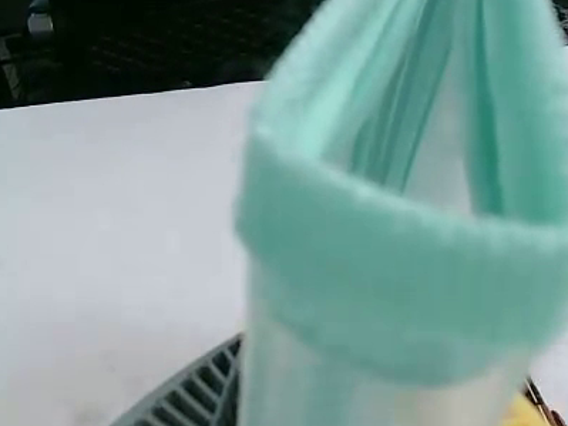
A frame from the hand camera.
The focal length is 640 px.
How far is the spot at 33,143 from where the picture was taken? About 43.2 cm
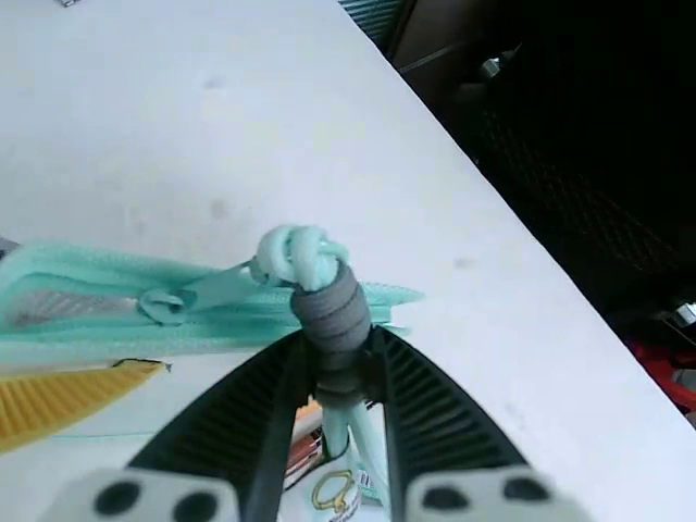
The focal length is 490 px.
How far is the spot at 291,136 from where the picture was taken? About 44.0 cm
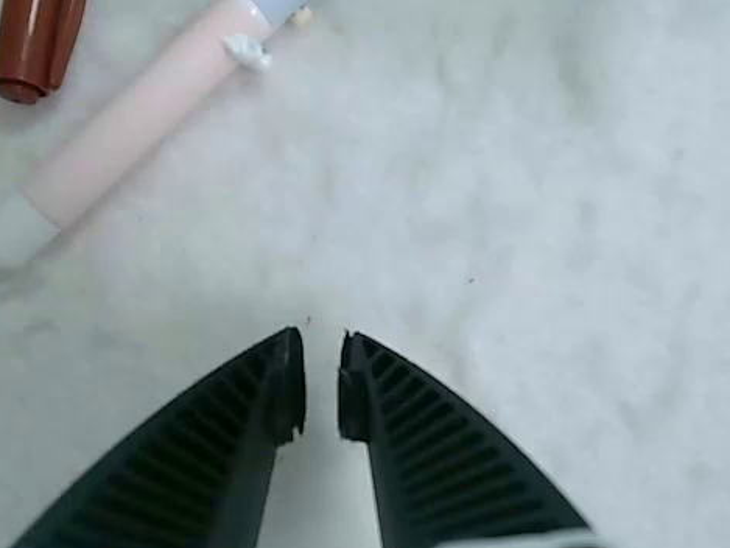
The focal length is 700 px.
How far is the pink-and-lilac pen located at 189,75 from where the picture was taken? About 15.9 cm
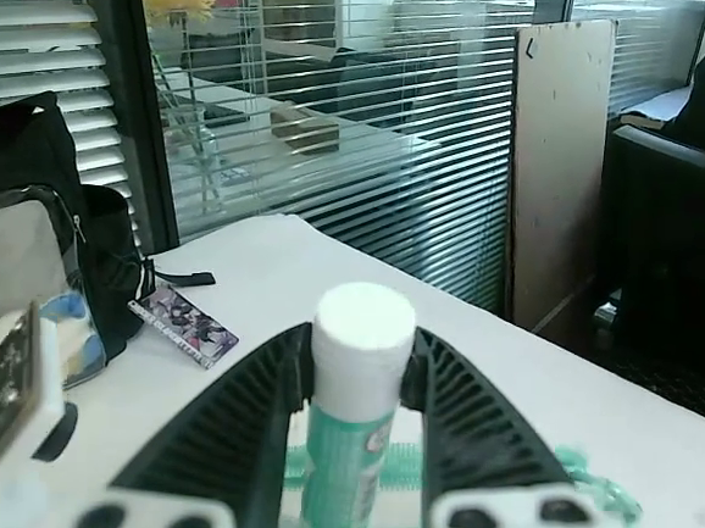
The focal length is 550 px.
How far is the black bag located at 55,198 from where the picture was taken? About 43.5 cm
